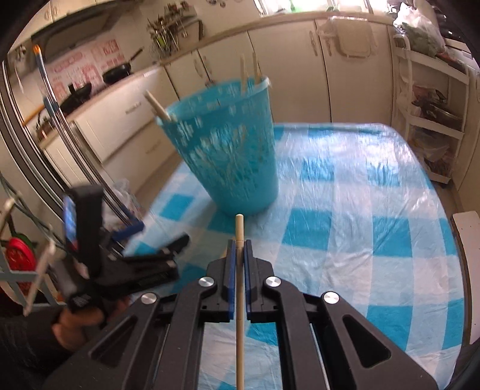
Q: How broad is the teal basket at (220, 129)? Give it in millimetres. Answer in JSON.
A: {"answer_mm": 105}
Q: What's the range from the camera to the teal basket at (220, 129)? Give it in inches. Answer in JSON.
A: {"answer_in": 6.1}
